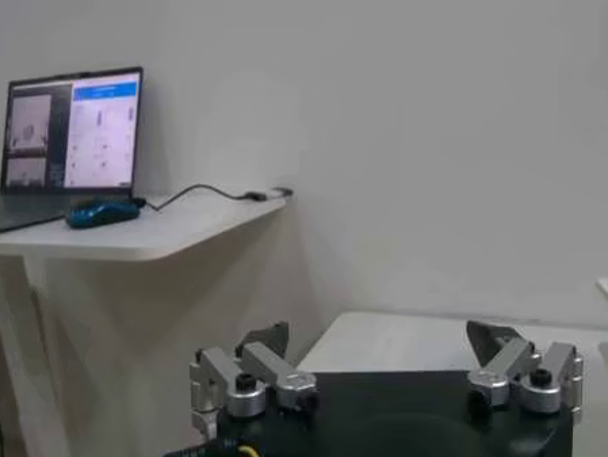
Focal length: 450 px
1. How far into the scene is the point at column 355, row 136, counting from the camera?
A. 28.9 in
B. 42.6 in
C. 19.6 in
A.
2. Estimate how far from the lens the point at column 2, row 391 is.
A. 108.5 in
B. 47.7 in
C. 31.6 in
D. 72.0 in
B.
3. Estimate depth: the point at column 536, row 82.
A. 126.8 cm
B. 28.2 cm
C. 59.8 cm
C.
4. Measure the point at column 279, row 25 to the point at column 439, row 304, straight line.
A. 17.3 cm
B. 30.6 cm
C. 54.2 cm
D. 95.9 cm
C.
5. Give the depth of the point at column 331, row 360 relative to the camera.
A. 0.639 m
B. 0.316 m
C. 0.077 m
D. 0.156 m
A.
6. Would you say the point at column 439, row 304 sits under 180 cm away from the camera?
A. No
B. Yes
B.
